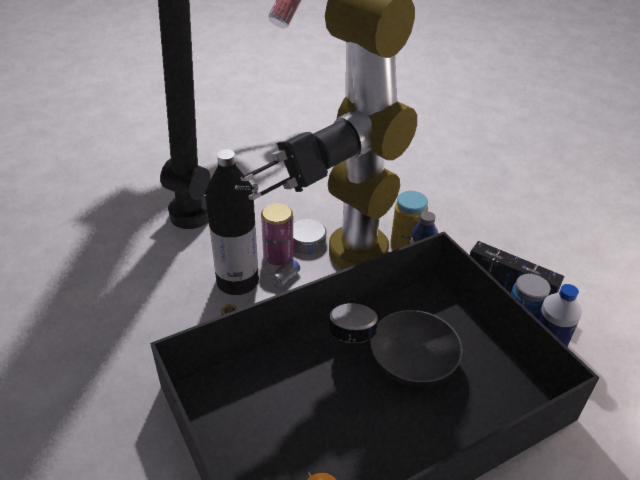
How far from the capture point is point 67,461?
99.9cm

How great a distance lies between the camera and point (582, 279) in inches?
52.35

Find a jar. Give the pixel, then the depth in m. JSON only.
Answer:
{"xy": [406, 217], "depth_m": 1.299}

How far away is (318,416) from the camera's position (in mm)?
1066

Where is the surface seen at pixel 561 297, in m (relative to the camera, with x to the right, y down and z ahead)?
(0.422, 0.100, 1.101)

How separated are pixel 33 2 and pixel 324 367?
2.013 metres

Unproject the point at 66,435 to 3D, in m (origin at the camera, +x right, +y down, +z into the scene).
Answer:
(-0.416, 0.320, 1.033)

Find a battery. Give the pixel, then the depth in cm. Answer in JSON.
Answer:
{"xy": [285, 273], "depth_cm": 128.4}

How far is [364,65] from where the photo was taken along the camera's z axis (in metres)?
1.024

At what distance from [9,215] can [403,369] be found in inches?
37.97

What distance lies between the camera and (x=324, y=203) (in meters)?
1.506

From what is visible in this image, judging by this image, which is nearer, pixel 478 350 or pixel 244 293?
pixel 478 350

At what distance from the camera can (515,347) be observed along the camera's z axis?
1156mm

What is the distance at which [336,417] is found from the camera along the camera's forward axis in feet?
3.494

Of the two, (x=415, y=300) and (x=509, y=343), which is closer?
(x=509, y=343)

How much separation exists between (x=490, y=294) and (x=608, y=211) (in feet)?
1.726

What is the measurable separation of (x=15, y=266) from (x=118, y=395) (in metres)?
0.430

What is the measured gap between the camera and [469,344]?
118.9 cm

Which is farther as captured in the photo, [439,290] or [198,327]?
[439,290]
